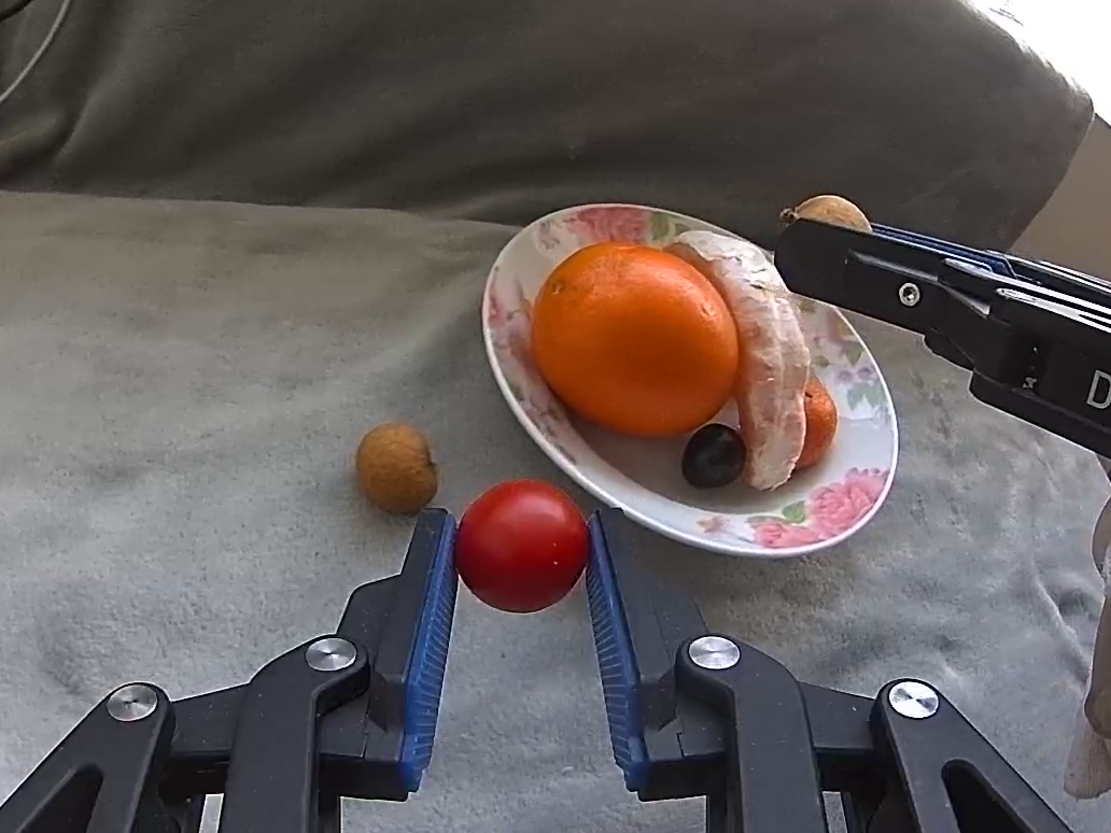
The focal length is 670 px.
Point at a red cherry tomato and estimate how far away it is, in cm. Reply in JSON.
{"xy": [520, 534], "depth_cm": 11.0}
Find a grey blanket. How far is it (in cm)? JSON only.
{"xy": [107, 407], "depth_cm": 19.3}
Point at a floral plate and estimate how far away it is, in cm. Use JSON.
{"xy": [831, 499], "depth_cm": 22.2}
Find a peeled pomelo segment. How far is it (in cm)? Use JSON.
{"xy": [764, 315], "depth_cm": 22.2}
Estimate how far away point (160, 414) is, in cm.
19.9
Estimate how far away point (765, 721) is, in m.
0.06
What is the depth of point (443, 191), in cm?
32.9
